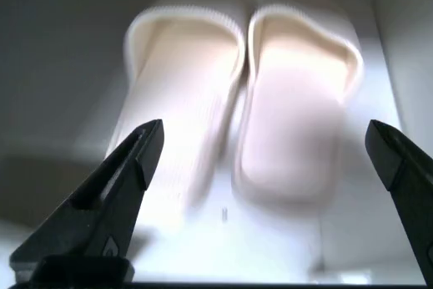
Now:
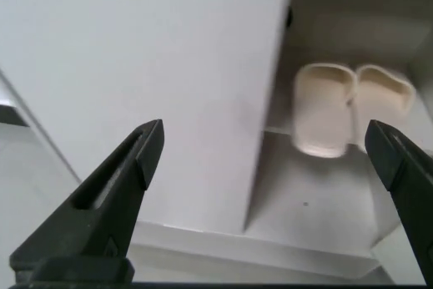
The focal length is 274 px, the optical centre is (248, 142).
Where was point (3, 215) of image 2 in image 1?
out of view
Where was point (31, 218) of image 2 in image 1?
out of view
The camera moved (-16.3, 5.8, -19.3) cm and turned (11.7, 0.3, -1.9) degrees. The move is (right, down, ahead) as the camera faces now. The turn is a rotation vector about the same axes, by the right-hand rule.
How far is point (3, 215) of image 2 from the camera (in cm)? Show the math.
In image 1: out of view, so can't triangulate
Depth ≈ 64.5 cm
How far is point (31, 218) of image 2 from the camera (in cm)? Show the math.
In image 1: out of view, so can't triangulate
Depth ≈ 64.3 cm
